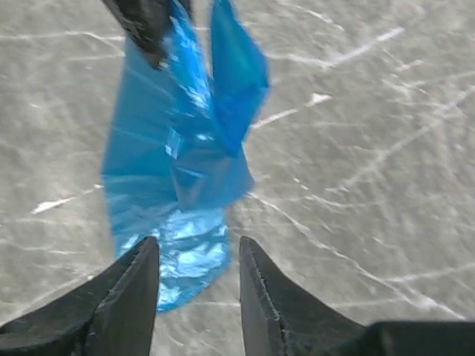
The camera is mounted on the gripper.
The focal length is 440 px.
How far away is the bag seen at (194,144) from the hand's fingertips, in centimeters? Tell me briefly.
Something like 3.5 centimeters.
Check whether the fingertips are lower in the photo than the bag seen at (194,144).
Yes.
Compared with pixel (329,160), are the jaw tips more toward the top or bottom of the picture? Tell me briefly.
The jaw tips are closer to the bottom edge than pixel (329,160).
